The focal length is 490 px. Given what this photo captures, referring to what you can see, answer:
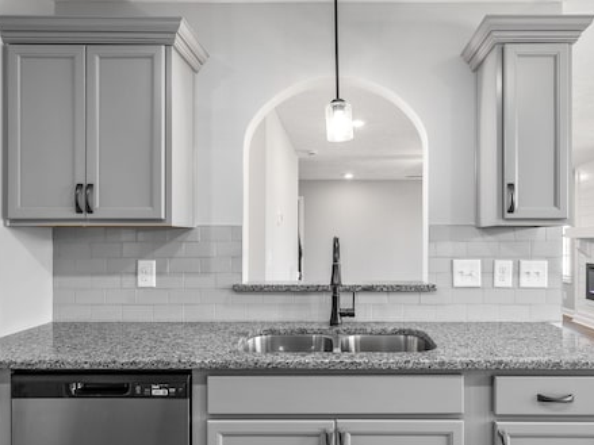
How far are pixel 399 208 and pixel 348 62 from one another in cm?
724

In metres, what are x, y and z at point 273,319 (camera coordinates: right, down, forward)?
(-0.10, 0.46, 2.33)

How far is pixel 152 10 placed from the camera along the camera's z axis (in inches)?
96.6

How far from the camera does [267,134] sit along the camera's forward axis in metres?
3.91

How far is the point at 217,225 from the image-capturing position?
2372 millimetres

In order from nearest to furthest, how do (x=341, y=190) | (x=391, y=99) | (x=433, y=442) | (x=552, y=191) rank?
(x=433, y=442) → (x=552, y=191) → (x=391, y=99) → (x=341, y=190)

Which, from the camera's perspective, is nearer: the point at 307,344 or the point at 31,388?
the point at 31,388

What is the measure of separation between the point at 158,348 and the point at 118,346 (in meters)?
0.16

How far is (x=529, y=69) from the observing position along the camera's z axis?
195 cm

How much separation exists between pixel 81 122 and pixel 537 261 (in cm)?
206

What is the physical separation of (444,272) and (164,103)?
1435 millimetres

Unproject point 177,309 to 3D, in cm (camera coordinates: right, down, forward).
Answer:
(-55, 41, 236)

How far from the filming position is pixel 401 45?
7.66 ft

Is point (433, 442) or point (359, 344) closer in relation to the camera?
point (433, 442)

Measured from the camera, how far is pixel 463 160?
7.46ft

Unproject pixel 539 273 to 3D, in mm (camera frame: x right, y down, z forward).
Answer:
(1133, 240, 2210)

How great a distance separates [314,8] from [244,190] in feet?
3.04

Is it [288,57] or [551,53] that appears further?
[288,57]

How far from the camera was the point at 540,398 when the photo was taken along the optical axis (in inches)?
61.0

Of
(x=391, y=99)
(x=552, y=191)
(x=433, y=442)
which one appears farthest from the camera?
(x=391, y=99)

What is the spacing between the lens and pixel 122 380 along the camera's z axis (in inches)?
65.6

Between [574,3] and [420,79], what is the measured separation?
2.63 ft

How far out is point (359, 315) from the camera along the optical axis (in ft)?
7.53
